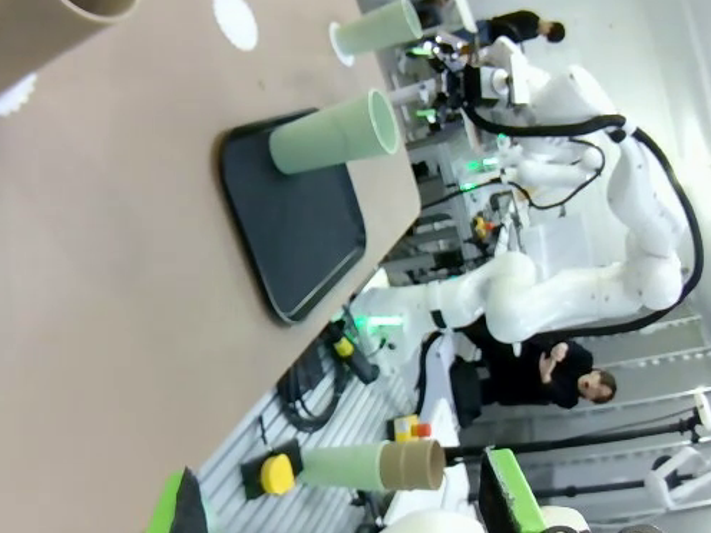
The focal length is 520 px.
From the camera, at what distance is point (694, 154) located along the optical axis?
405.7 centimetres

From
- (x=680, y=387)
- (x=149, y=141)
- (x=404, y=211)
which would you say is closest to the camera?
(x=149, y=141)

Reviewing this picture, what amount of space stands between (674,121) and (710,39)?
1.428 metres

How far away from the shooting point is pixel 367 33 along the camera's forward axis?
0.958 meters

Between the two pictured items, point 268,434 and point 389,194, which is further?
point 389,194

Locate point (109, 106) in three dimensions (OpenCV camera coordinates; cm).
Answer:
(-23.4, -15.7, 44.9)

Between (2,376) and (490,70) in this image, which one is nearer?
(2,376)

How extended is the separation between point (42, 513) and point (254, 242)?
1.309ft

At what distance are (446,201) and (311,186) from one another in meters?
1.868

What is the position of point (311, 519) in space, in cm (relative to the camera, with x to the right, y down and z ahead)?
(-7.4, 46.0, 87.3)

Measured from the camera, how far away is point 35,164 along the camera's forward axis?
0.365 metres

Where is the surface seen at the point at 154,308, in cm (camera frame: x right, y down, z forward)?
(-18.9, 3.9, 46.5)

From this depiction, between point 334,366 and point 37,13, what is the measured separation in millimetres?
898

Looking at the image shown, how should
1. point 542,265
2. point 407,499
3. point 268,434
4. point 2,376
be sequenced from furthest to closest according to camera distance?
point 542,265
point 407,499
point 268,434
point 2,376

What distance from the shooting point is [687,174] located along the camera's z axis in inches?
172.08

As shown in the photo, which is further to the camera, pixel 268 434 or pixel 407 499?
pixel 407 499

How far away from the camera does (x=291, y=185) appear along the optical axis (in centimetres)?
72.9

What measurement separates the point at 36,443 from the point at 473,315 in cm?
94.7

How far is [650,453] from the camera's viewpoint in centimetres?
322.6

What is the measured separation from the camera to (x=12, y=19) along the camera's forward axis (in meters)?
0.239

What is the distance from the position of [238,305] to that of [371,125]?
0.883ft

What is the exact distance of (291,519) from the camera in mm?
829

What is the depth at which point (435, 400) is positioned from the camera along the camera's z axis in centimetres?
143.4
